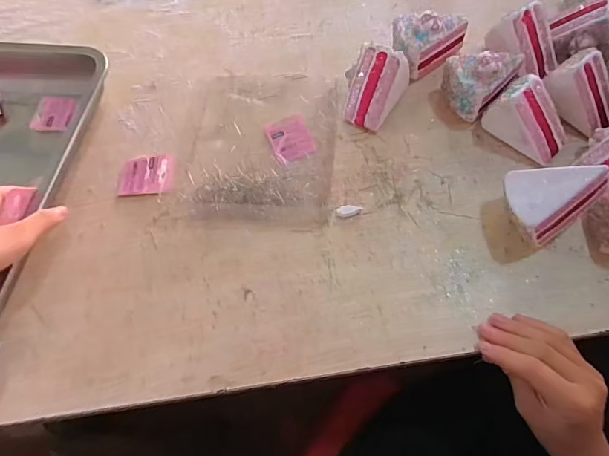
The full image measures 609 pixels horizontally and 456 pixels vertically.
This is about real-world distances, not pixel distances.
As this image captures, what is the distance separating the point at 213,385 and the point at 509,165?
0.368m

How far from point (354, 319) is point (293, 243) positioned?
0.098m

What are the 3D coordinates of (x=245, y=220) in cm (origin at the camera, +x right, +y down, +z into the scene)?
(-5.8, -1.0, 44.3)

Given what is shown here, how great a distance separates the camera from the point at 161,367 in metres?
0.401

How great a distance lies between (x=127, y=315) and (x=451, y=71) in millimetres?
415

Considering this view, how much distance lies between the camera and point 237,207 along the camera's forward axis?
1.468 ft

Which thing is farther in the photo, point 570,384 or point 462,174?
point 462,174

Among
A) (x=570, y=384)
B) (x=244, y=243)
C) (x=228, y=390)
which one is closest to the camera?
(x=570, y=384)

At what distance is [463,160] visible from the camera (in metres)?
0.450

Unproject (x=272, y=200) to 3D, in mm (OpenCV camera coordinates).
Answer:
(-31, -31, 445)

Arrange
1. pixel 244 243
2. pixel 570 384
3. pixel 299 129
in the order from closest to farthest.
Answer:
pixel 570 384 → pixel 244 243 → pixel 299 129

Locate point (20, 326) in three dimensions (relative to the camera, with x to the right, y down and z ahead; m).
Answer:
(-0.258, 0.088, 0.430)

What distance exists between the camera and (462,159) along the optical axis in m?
0.451

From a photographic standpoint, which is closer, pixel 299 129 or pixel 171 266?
pixel 171 266

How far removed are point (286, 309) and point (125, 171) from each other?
243 mm

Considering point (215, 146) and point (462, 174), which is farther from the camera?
point (215, 146)

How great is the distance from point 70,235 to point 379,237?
31.5cm

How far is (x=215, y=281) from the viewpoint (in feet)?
1.395

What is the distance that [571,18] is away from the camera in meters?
0.457

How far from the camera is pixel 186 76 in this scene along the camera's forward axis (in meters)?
0.545

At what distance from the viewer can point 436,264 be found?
403 millimetres

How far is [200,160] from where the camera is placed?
0.480 m

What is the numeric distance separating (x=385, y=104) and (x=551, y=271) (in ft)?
0.808
